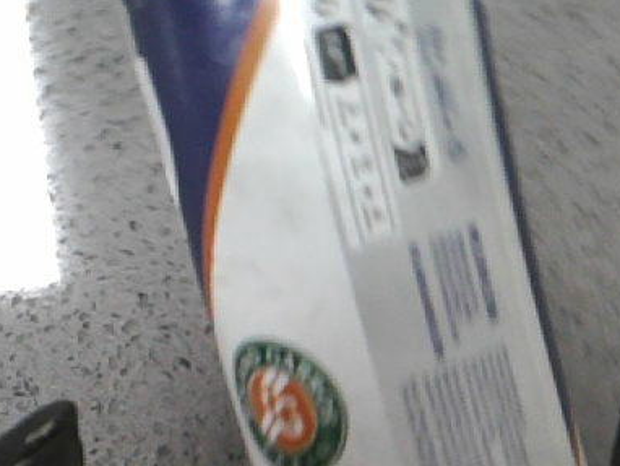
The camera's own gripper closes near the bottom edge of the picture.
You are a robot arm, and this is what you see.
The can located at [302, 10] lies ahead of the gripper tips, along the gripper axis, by 41 mm.
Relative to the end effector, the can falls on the left.
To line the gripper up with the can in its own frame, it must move 60 mm up.
